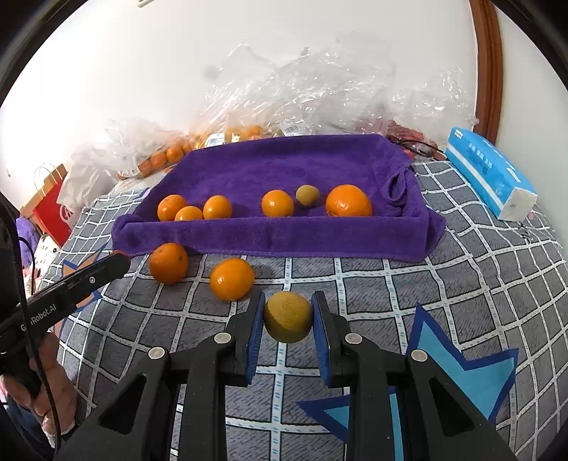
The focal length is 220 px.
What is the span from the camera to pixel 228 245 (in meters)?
0.196

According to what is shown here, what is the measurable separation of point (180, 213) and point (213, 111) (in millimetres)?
293

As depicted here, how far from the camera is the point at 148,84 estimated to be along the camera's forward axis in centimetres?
36.3

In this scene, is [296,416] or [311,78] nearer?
[296,416]

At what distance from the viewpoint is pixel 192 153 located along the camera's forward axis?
0.341 metres

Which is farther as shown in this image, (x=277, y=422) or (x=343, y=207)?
(x=343, y=207)

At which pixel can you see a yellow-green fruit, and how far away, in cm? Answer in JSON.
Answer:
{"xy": [288, 321], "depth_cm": 10.1}

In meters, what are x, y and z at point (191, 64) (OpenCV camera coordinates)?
(-0.222, -0.407, 0.343)

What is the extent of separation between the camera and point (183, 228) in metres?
0.193

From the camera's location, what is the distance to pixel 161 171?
0.405 metres

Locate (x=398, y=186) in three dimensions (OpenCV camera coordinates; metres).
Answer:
(0.116, -0.058, 0.206)

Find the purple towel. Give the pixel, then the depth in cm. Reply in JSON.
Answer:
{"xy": [273, 245], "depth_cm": 18.8}

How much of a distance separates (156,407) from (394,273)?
178 mm

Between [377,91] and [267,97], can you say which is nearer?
[377,91]

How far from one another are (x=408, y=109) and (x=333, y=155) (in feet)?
0.719

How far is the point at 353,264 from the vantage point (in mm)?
179

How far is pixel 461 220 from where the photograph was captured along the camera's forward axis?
189 mm

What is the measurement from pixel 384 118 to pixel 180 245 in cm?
34.2

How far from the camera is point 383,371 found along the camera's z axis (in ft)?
0.188
